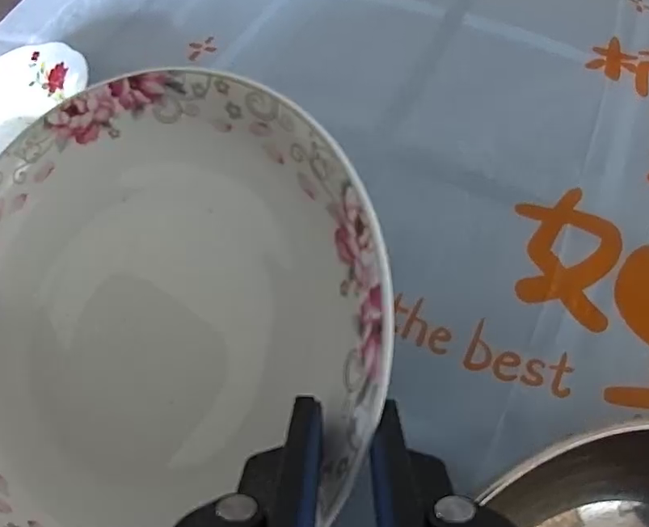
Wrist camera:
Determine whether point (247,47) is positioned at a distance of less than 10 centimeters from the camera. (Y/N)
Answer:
N
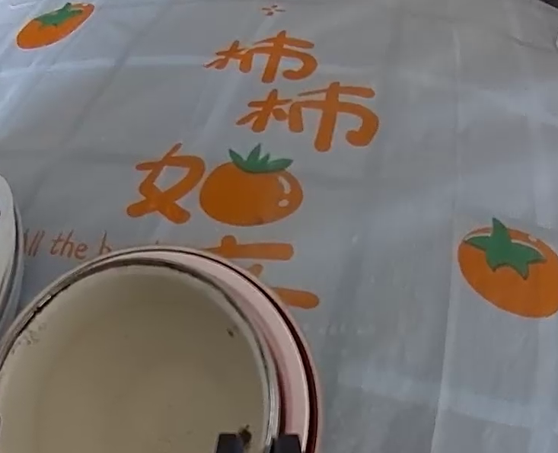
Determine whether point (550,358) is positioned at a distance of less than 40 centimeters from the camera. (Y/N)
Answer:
Y
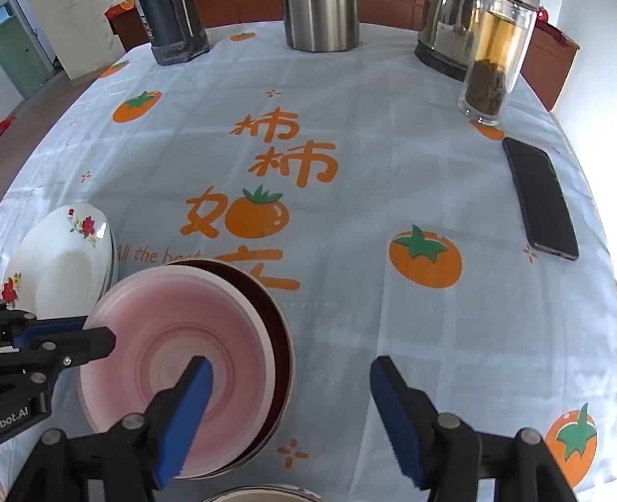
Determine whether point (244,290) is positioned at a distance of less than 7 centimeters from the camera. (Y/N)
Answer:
N
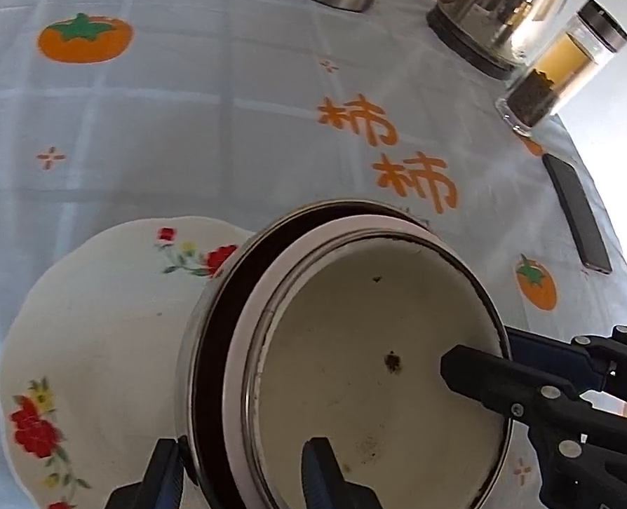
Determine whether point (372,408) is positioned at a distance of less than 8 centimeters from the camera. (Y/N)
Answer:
N
